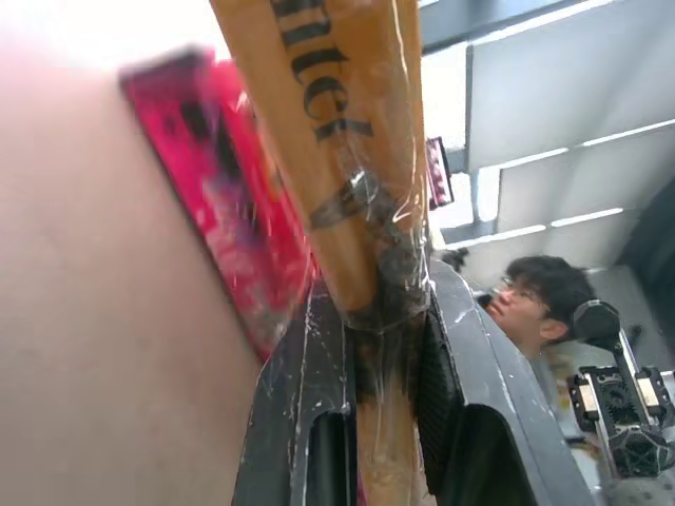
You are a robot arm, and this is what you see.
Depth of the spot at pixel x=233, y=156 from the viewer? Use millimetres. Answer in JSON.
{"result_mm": 145}
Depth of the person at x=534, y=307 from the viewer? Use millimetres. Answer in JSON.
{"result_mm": 934}
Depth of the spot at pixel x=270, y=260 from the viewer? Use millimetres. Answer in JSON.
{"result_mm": 159}
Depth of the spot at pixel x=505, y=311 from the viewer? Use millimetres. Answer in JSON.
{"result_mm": 967}
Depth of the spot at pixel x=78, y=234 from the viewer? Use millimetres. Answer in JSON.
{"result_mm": 110}
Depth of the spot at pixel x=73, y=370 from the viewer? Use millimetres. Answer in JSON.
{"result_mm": 98}
